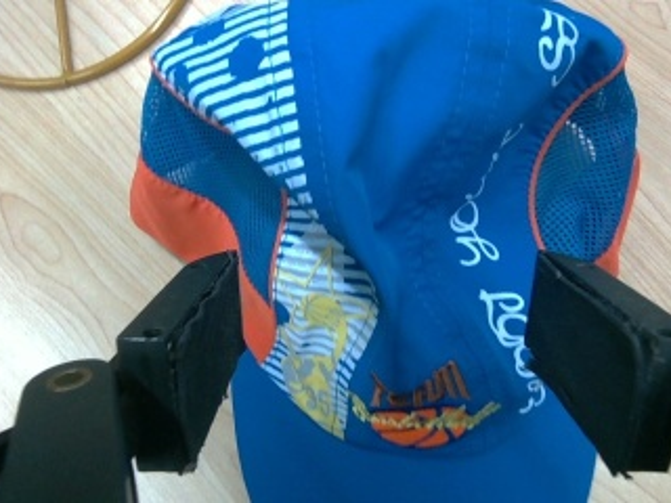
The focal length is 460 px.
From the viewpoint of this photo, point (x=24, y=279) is 21.5 centimetres away.
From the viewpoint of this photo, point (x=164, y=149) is 16.2 centimetres away.
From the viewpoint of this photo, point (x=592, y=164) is 14.3 centimetres away.
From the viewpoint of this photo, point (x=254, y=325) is 16.4 centimetres away.
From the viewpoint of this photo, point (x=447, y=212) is 13.2 centimetres away.
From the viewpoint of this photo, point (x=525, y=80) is 10.9 centimetres away.
